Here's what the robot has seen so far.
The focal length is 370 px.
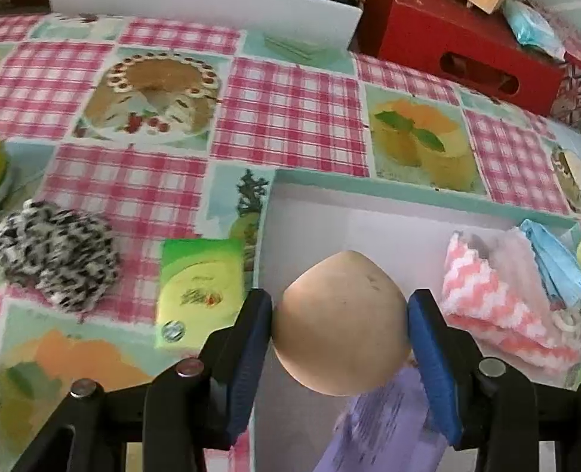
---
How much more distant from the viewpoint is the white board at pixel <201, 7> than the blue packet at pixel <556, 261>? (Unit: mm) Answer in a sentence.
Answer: Relative to the camera, the white board at pixel <201, 7> is deeper than the blue packet at pixel <556, 261> by 127mm.
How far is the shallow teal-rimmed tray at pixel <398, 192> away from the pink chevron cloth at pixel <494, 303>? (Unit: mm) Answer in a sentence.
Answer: The actual distance between the shallow teal-rimmed tray at pixel <398, 192> and the pink chevron cloth at pixel <494, 303> is close to 101mm.
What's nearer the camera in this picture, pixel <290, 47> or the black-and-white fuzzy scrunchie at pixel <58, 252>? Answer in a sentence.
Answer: Looking at pixel <290, 47> and the black-and-white fuzzy scrunchie at pixel <58, 252>, the camera sits closer to the black-and-white fuzzy scrunchie at pixel <58, 252>.
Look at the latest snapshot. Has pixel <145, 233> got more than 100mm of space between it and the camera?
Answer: yes
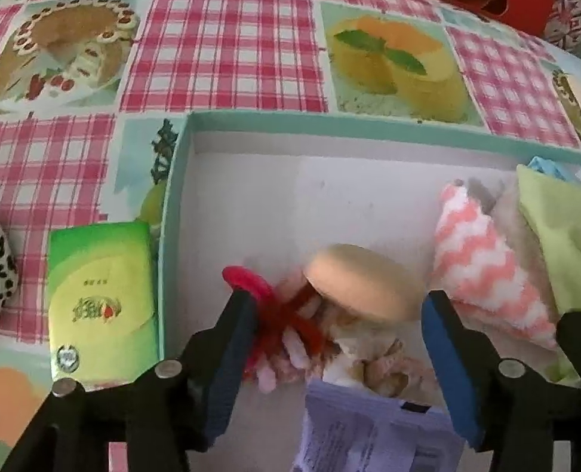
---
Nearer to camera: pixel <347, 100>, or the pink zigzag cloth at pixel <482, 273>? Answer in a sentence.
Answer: Of the pink zigzag cloth at pixel <482, 273> and pixel <347, 100>, the one nearer the lens is the pink zigzag cloth at pixel <482, 273>.
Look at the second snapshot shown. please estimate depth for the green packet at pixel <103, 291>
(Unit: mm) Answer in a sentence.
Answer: From where the picture was taken, the green packet at pixel <103, 291> is about 128mm away.
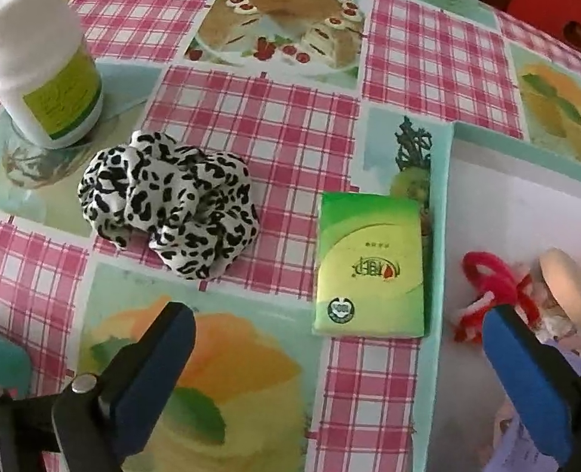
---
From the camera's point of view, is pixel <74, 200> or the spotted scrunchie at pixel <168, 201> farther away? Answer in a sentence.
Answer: Measured from the camera, the farther of the spotted scrunchie at pixel <168, 201> and pixel <74, 200> is pixel <74, 200>.
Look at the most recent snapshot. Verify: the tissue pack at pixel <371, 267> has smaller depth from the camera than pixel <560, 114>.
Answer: yes
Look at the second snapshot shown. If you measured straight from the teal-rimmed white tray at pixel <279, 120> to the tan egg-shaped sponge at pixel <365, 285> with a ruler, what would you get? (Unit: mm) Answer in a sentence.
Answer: The actual distance between the teal-rimmed white tray at pixel <279, 120> and the tan egg-shaped sponge at pixel <365, 285> is close to 89mm.
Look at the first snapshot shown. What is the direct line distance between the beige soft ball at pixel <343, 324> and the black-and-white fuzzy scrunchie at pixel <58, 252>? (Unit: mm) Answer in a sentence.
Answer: Taking depth into account, the beige soft ball at pixel <343, 324> and the black-and-white fuzzy scrunchie at pixel <58, 252> are 154mm apart.
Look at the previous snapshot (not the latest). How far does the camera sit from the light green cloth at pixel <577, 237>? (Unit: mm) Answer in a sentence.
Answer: Looking through the camera, the light green cloth at pixel <577, 237> is about 145mm away.
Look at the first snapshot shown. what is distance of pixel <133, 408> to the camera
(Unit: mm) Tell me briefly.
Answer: The distance between the lens and pixel <133, 408> is 74mm.
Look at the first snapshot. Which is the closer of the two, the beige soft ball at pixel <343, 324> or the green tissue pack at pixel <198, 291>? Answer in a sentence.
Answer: Weighing the beige soft ball at pixel <343, 324> against the green tissue pack at pixel <198, 291> for camera distance, the nearer is the beige soft ball.
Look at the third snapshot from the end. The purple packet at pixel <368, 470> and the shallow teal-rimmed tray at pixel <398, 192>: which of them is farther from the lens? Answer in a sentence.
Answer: Of the purple packet at pixel <368, 470> and the shallow teal-rimmed tray at pixel <398, 192>, the one with the larger depth is the shallow teal-rimmed tray.
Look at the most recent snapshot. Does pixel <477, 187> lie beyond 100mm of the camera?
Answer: yes
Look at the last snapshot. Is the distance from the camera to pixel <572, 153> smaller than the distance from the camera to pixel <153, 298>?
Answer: no
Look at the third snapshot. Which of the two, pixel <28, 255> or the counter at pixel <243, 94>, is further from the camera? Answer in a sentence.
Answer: Checking pixel <28, 255> against the counter at pixel <243, 94>, the farther from the camera turns out to be the counter at pixel <243, 94>.
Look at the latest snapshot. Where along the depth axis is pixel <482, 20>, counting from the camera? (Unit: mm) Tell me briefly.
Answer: The camera depth at pixel <482, 20> is 254mm.
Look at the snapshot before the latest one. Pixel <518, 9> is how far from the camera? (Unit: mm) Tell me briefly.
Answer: The camera depth at pixel <518, 9> is 361mm.
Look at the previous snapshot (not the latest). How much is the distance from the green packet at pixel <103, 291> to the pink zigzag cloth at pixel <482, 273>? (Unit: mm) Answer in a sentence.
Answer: The vector from the green packet at pixel <103, 291> to the pink zigzag cloth at pixel <482, 273> has a length of 157mm.
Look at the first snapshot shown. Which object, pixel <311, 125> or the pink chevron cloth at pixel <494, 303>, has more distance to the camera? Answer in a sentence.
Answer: As for pixel <311, 125> and the pink chevron cloth at pixel <494, 303>, the farther away is pixel <311, 125>.
